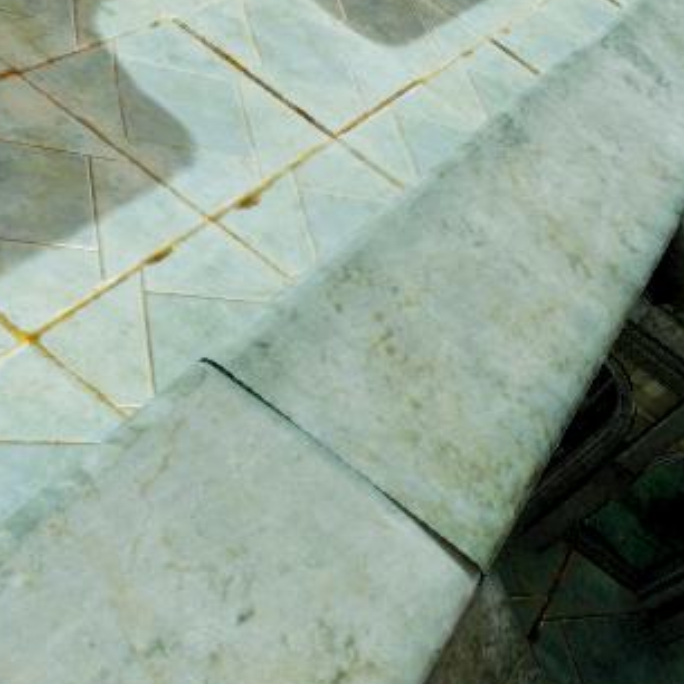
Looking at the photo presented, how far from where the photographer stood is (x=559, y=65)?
343 cm

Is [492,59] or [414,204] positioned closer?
[414,204]

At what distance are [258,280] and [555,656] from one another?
516 inches

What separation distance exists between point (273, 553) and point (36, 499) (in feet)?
1.54

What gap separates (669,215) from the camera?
292 centimetres

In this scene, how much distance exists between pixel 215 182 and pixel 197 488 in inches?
73.5

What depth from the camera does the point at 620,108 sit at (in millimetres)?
3373

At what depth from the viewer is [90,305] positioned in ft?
7.94

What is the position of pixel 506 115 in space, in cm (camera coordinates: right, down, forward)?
(63, -84, 295)

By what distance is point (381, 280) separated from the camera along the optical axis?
2.07m

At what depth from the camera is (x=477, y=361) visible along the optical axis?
6.54 feet

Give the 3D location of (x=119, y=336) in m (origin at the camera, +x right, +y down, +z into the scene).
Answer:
(-0.73, 0.00, 2.38)

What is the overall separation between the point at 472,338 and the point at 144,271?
1224 mm

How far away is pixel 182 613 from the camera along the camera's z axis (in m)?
1.26

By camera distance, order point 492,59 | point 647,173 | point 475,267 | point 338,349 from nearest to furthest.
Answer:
point 338,349, point 475,267, point 647,173, point 492,59

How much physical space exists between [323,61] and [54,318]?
2.22 metres

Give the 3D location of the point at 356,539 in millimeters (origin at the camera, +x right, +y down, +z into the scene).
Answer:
(31, 431, 1494)

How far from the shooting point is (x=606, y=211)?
277 centimetres

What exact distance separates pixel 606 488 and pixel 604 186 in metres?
11.2

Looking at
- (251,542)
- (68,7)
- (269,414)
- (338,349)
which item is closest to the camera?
(251,542)

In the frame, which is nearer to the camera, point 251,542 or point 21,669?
point 21,669

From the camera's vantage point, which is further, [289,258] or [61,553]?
[289,258]

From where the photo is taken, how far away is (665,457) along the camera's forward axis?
41.9 ft
